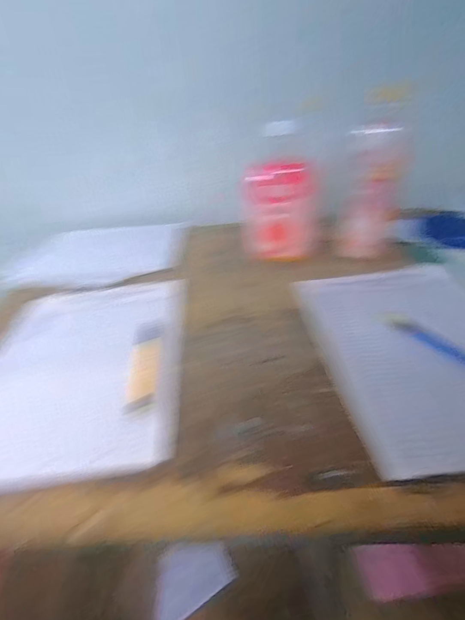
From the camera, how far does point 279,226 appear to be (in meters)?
0.49

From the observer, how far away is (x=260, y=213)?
49.7cm

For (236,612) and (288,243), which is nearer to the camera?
(288,243)

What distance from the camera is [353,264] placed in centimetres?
51.6

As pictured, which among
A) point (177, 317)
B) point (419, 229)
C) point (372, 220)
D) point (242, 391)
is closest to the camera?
point (242, 391)

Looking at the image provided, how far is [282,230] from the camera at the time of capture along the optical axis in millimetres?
488

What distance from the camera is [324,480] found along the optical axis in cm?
23.6

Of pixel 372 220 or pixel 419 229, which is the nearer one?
pixel 372 220

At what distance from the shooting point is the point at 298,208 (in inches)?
18.18

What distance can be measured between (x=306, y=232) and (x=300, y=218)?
23 mm

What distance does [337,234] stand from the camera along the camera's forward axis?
50.4 cm

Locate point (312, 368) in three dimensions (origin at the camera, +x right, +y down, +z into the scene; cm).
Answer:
(8.2, 5.9, 32.1)

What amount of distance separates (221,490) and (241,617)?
0.62m

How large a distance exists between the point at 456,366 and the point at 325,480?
18.5 cm

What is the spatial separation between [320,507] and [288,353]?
0.15 meters

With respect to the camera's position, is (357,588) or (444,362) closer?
(444,362)

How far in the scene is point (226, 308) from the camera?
444mm

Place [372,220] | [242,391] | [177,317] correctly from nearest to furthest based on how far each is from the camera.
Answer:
[242,391] < [177,317] < [372,220]

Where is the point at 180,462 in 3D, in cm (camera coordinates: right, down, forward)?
(-4.2, 12.2, 25.2)

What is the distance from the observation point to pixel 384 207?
0.48m

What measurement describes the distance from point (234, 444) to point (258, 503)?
1.84 inches

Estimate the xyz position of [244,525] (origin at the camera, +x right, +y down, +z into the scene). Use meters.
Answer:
(0.009, 0.155, 0.227)

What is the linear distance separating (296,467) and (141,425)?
0.450 ft
